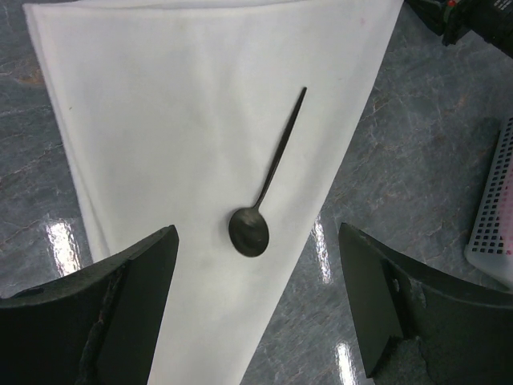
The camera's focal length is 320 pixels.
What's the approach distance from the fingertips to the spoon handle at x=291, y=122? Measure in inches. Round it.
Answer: 9in
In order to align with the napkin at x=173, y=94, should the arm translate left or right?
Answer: left
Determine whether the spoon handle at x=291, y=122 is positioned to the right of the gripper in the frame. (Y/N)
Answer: Y
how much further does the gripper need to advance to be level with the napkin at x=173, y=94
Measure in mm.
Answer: 191mm
